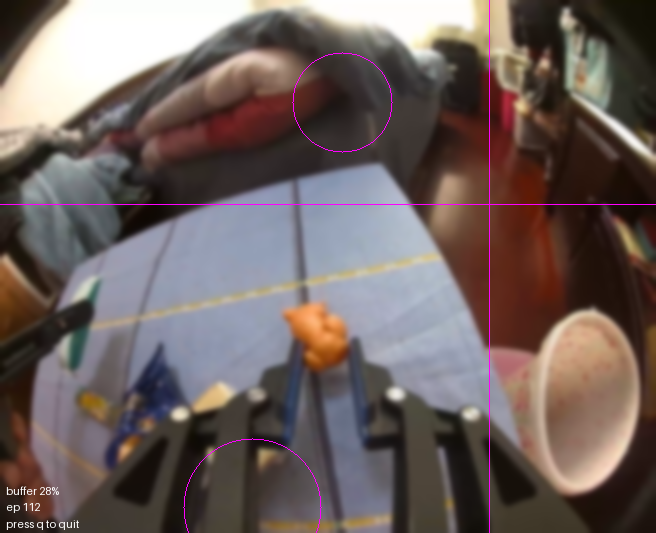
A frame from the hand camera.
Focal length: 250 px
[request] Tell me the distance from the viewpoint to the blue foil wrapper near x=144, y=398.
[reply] Approx. 11.0 cm.
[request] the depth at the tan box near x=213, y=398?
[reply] Approx. 11.6 cm.
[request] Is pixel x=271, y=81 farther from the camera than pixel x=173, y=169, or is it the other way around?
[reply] Pixel x=173, y=169.
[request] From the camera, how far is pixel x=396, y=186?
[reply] Approx. 23.5 cm.
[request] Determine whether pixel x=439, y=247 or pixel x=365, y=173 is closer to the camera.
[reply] Pixel x=365, y=173.
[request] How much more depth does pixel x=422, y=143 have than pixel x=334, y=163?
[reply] Approx. 54.0 cm.
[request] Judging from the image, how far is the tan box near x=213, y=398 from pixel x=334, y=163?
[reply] Approx. 32.9 cm.
